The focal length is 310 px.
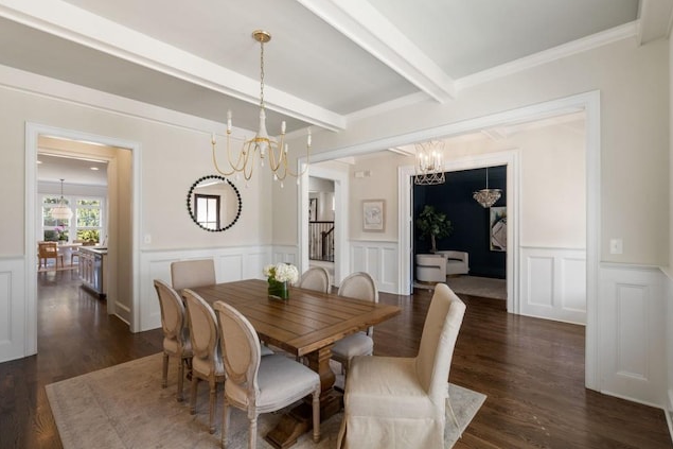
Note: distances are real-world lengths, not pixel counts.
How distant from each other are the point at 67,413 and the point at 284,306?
1.64 metres

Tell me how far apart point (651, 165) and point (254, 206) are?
4668 millimetres

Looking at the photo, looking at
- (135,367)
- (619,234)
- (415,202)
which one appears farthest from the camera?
(415,202)

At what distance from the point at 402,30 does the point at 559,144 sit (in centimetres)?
322

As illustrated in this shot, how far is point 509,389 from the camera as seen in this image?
8.15 ft

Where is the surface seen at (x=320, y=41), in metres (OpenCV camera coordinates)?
(-0.13, -1.46, 2.49)

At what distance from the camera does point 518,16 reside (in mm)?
2217

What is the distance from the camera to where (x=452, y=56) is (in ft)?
9.00

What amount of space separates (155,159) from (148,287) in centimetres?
162

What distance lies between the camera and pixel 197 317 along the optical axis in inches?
78.3

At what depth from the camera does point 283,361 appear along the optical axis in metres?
2.01

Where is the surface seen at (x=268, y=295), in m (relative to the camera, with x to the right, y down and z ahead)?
(-0.59, 0.62, 2.71)

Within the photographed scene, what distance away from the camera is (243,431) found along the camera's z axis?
1978mm

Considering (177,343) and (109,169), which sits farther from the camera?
(109,169)

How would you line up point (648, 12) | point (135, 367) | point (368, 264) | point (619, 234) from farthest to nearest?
point (368, 264) > point (135, 367) > point (619, 234) > point (648, 12)

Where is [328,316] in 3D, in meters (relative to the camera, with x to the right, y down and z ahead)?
(-0.06, 0.63, 2.12)

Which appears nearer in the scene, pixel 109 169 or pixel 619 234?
pixel 619 234

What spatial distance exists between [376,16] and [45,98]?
11.3 feet

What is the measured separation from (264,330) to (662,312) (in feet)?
9.16

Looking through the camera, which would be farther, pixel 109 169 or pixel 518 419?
pixel 109 169

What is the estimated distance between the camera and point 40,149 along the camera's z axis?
4.20 metres

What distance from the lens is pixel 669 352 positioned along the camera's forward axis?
2.08m

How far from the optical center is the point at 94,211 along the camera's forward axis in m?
11.0
